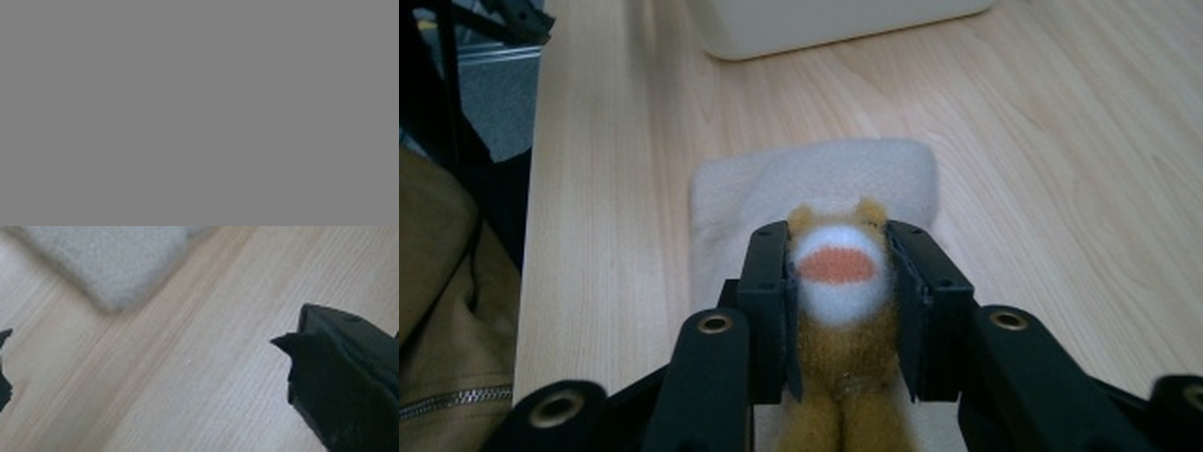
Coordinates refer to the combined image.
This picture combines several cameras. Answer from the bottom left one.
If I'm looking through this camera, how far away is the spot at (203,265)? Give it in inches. ~8.7 inches
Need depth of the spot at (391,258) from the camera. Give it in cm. ~25.2 centimetres
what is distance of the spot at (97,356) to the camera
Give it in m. ~0.194 metres
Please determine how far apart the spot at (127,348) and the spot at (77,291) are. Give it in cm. ~3.4 centimetres
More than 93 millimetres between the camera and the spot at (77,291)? Yes
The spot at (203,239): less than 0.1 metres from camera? No
